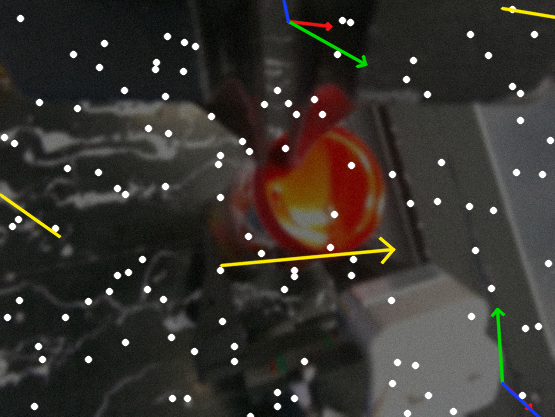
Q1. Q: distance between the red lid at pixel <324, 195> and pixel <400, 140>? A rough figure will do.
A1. 22 cm

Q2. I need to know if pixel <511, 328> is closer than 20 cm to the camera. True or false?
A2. false

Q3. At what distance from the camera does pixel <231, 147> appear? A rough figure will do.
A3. 29 cm

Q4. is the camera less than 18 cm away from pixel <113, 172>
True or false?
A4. false

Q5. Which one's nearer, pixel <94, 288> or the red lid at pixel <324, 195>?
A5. the red lid at pixel <324, 195>

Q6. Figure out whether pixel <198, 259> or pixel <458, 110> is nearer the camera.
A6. pixel <198, 259>

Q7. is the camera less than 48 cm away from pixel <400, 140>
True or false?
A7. true

